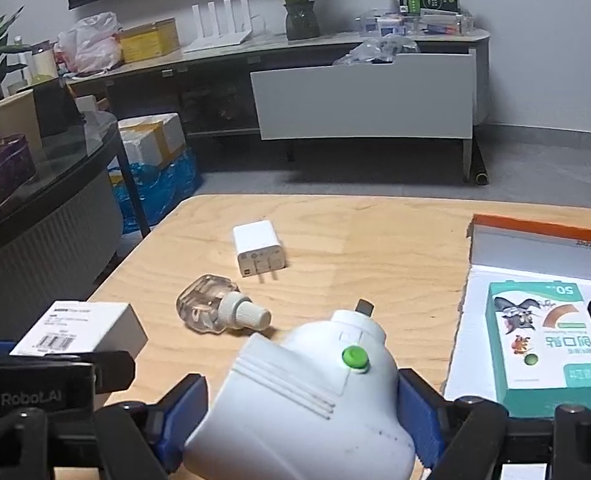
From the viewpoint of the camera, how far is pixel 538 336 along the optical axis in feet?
0.834

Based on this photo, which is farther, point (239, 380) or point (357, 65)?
point (357, 65)

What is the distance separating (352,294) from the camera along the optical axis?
36.8 cm

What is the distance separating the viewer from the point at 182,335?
0.352 meters

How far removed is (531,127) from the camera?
150.9 centimetres

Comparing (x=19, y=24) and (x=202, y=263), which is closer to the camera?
(x=202, y=263)

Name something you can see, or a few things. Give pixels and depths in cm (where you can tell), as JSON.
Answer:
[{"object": "wooden worktop", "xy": [394, 232], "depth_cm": 44.0}, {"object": "clear refill bottle", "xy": [219, 310]}, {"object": "orange-rimmed tray", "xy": [531, 229], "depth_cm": 33.8}, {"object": "white vaporiser", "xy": [313, 413], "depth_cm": 10.1}, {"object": "white charger", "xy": [259, 250], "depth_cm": 40.0}, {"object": "green carton", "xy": [544, 344], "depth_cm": 24.7}]

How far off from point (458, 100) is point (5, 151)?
101.4 centimetres

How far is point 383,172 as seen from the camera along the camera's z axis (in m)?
1.441

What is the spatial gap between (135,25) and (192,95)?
53.0 centimetres

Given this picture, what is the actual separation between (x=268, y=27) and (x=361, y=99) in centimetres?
59.0

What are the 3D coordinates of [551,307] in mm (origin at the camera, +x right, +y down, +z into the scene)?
(168, 42, 271)

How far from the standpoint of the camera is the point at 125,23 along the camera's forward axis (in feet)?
5.441

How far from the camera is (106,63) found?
1.466 meters

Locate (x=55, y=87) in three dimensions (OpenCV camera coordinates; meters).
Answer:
(-0.439, -0.286, 0.746)

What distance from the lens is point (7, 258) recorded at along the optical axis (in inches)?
21.55

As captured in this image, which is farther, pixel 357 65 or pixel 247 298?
pixel 357 65

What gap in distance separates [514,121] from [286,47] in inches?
34.01
